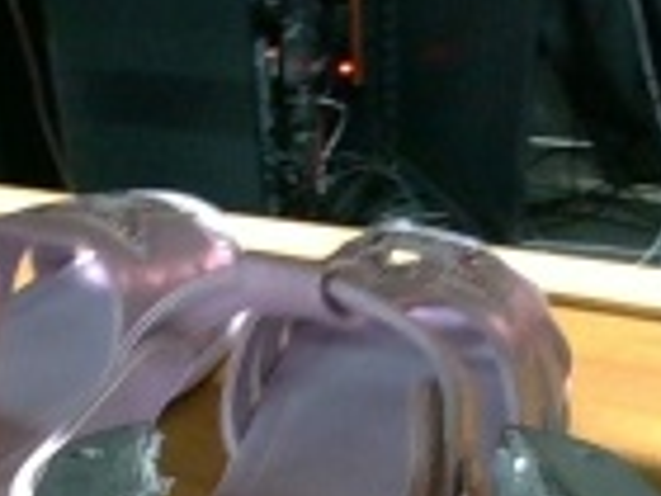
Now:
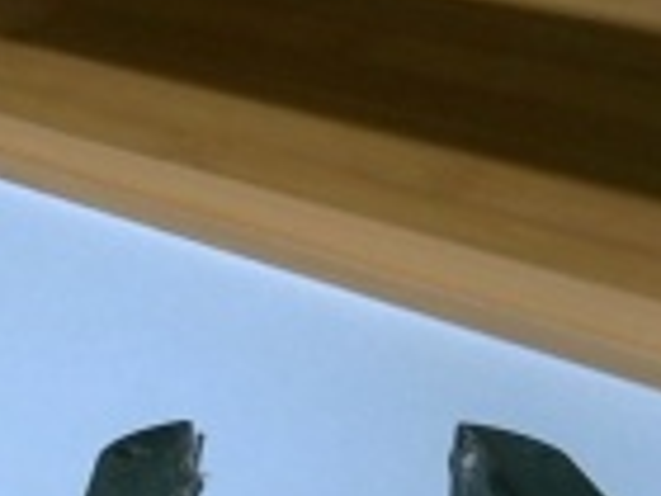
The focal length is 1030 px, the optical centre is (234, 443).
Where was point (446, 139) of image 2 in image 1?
out of view
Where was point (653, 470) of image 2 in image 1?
out of view
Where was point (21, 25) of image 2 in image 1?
out of view
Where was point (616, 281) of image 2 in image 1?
out of view
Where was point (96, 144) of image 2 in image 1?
out of view
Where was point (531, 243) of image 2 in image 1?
out of view
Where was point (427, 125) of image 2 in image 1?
out of view
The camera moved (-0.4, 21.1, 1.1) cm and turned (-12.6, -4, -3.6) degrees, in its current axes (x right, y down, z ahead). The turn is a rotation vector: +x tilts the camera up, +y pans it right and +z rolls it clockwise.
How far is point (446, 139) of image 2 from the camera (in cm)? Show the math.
Match in image 1: out of view, so can't triangulate
Estimated depth ≈ 31.7 cm
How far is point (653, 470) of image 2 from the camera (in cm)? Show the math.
Match in image 1: out of view, so can't triangulate
Estimated depth ≈ 23.4 cm
